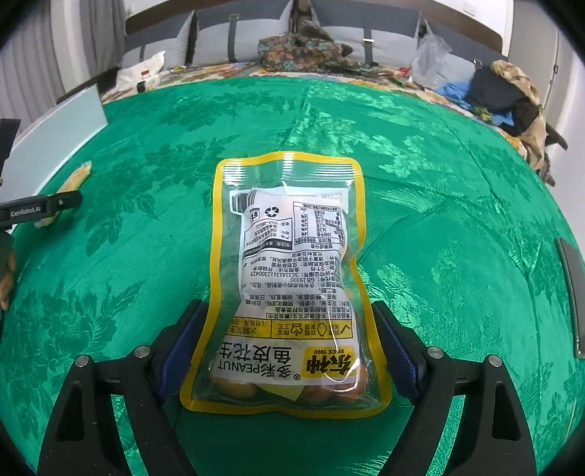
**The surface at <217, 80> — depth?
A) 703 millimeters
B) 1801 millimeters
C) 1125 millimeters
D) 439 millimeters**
D

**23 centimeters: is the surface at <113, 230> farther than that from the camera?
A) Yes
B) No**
B

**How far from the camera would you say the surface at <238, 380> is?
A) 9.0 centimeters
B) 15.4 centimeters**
A

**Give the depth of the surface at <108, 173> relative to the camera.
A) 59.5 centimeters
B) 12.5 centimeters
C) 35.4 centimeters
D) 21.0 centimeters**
D

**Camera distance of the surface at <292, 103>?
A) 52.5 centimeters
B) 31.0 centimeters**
B

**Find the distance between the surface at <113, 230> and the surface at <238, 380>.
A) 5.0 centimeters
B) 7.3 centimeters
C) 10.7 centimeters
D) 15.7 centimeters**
D

